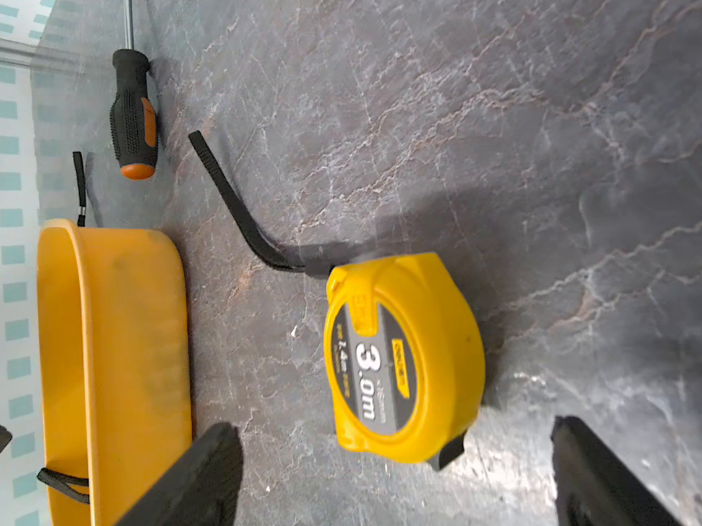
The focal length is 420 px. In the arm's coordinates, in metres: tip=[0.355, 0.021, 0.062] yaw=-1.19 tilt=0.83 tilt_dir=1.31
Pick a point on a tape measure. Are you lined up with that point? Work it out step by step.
Tape measure: at (406, 361)
Spot straight below the gripper: (469, 407)
Offset right in the image: about -0.016 m
Offset up in the image: about 0.012 m
Image right, in the arm's axes = (cos(yaw), sin(yaw)) = (cos(-1.19), sin(-1.19)) = (0.372, -0.928)
Image up, in the arm's axes = (-sin(yaw), cos(yaw)) = (0.928, 0.372)
Move = offset right * image right + offset up * image up = -0.016 * (0.372, -0.928) + 0.012 * (0.928, 0.372) = (0.005, 0.019) m
Goal = tip + move = (0.355, 0.021) + (0.005, 0.019) = (0.360, 0.040) m
Length of the move = sqrt(0.005^2 + 0.019^2) = 0.01965 m
Lined up (within 0.02 m)? 0.01965 < 0.02, so yes
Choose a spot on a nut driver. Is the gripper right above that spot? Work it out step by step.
Nut driver: at (133, 116)
Spot straight below the gripper: (469, 407)
Offset right in the image: about -0.290 m
Offset up in the image: about 0.119 m
Image right, in the arm's axes = (cos(yaw), sin(yaw)) = (cos(-1.19), sin(-1.19)) = (0.372, -0.928)
Image up, in the arm's axes = (-sin(yaw), cos(yaw)) = (0.928, 0.372)
Move = offset right * image right + offset up * image up = -0.290 * (0.372, -0.928) + 0.119 * (0.928, 0.372) = (0.003, 0.313) m
Goal = tip + move = (0.355, 0.021) + (0.003, 0.313) = (0.358, 0.334) m
Length of the move = sqrt(0.003^2 + 0.313^2) = 0.313 m
Lined up (within 0.02 m)? 0.313 >= 0.02, so no
